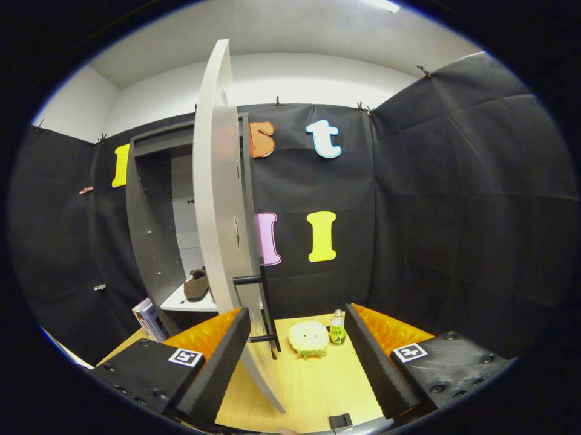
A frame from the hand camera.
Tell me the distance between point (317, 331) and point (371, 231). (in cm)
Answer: about 62.1 centimetres
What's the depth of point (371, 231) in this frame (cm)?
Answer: about 95.1 centimetres
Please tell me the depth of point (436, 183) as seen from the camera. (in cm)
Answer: about 59.0 centimetres
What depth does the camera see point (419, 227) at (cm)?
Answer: about 69.4 centimetres
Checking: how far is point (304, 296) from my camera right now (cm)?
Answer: about 95.4 centimetres
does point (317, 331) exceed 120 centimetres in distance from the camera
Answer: no
